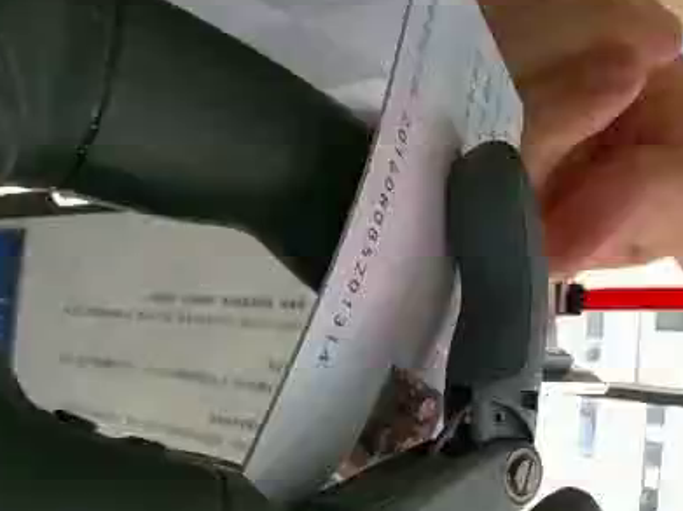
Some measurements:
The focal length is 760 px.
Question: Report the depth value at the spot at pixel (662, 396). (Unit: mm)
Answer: About 3111 mm

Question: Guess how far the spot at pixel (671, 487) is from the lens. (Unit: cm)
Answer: About 299.8 cm

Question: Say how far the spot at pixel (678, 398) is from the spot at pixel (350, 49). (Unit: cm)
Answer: About 197.5 cm

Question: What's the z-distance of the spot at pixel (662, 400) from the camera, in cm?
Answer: About 310.8 cm

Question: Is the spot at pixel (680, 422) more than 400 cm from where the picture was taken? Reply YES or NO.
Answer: NO

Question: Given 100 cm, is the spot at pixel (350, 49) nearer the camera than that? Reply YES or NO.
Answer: NO

